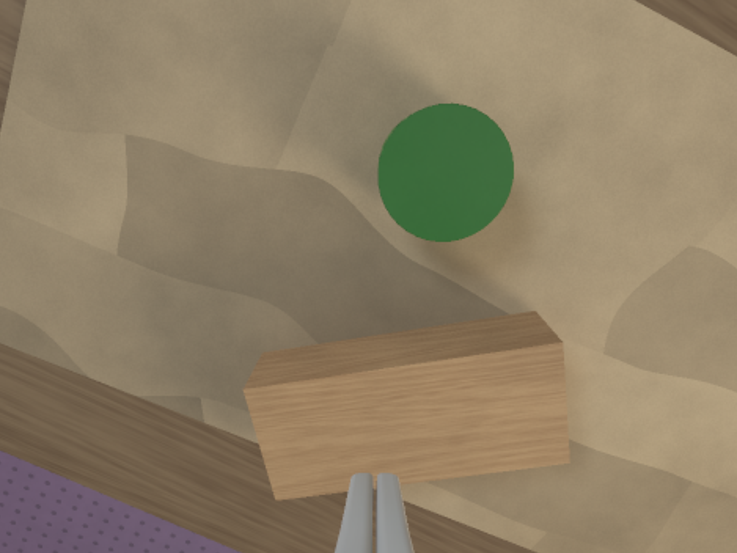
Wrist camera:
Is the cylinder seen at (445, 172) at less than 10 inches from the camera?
Yes

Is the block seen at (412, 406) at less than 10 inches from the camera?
Yes

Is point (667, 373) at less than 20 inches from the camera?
Yes

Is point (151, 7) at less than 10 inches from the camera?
Yes

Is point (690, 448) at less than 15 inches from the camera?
Yes

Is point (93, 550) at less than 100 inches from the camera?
Yes

